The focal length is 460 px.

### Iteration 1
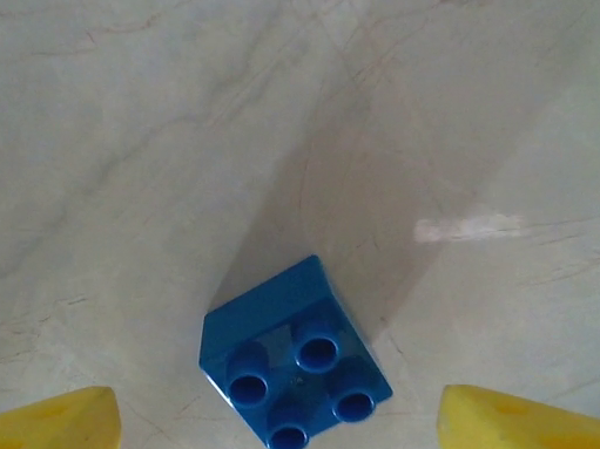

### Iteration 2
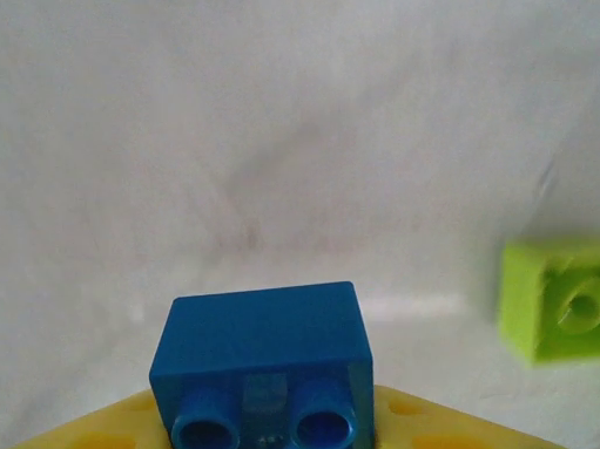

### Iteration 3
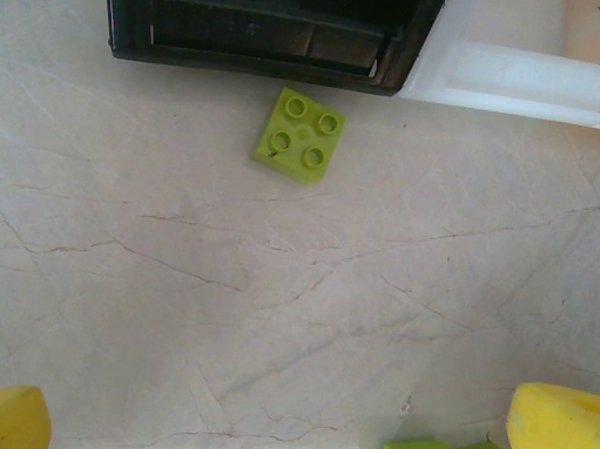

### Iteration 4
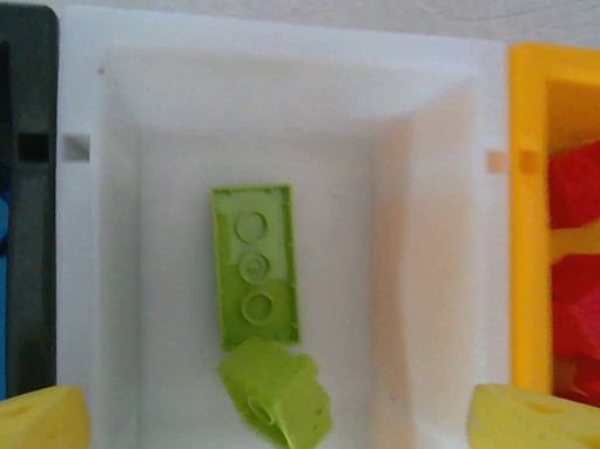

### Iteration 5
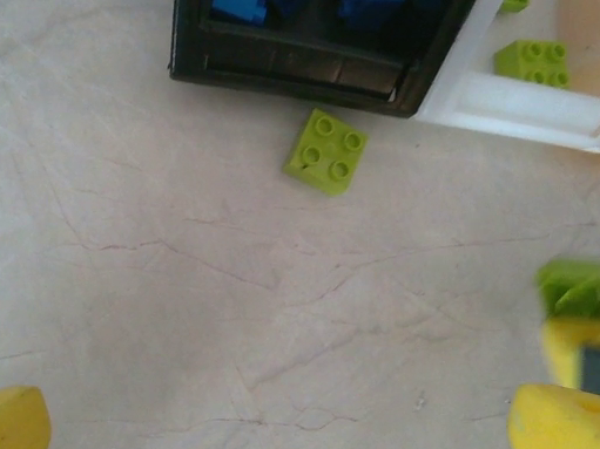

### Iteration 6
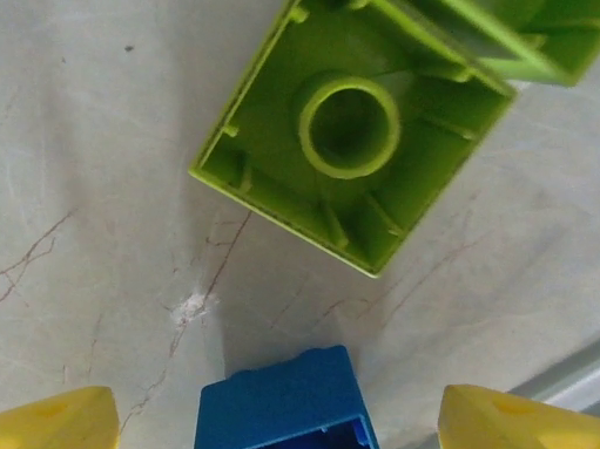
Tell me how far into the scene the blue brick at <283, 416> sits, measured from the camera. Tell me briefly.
I'd estimate 3.2 inches.
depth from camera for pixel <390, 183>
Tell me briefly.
I'd estimate 3.2 inches.
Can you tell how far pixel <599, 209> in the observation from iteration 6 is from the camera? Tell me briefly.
About 3.7 inches.
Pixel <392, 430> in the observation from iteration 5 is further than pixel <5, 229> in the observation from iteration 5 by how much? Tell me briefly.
About 1.8 inches further away.
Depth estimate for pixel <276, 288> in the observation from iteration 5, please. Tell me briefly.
Close to 9.3 inches.
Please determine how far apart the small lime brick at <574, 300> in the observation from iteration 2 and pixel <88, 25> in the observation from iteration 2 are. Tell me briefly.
About 6.1 inches apart.
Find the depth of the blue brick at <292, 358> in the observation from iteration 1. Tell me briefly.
Roughly 3.7 inches.
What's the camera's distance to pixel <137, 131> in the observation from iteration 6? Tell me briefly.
Maybe 3.1 inches.
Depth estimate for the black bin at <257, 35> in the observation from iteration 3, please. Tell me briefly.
Around 7.0 inches.
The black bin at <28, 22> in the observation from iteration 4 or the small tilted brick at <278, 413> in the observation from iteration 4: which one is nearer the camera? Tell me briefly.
I'd say the black bin.
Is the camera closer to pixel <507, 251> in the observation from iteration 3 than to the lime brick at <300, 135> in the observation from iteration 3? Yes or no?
no
